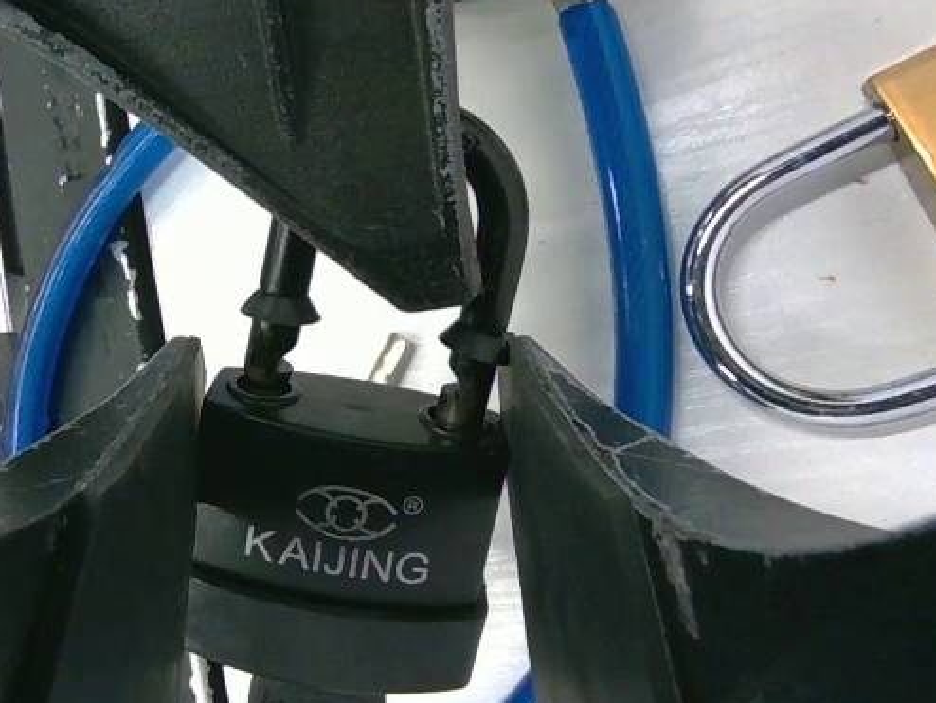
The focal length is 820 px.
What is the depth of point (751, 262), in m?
0.17
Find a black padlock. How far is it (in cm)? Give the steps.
Pixel: (351, 467)
Opposite edges: (211, 388), (487, 411)
Apparent span = √((487 − 211)² + (411 − 388)²) = 277 px
Physical span ≈ 4.6 cm
Distance from the camera = focal length × physical span ÷ apparent span = 820 × 4.6 ÷ 277 = 13.6 cm
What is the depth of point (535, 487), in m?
0.12
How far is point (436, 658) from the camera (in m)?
0.13
